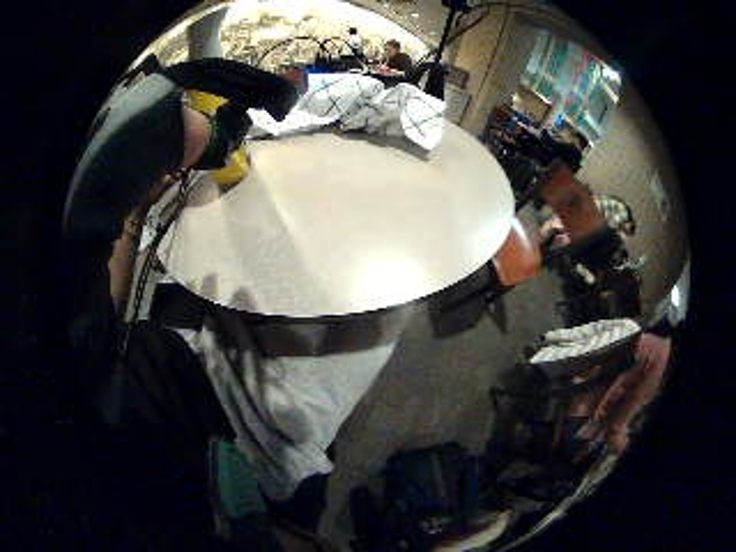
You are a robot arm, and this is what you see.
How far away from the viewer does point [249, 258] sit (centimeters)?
12.5 cm
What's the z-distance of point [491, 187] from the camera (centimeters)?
23.5 cm
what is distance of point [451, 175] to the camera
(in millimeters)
229 mm
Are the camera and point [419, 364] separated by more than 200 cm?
no
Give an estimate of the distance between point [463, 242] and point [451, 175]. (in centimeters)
13.4 cm
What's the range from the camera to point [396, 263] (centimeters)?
14.1 cm
